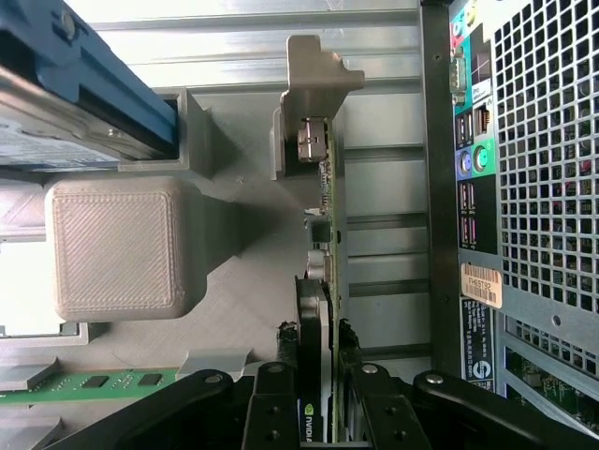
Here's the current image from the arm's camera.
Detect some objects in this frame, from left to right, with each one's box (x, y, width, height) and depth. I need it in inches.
1. green memory module: [0, 368, 177, 39], 7.8 in
2. computer case: [422, 0, 177, 436], 6.0 in

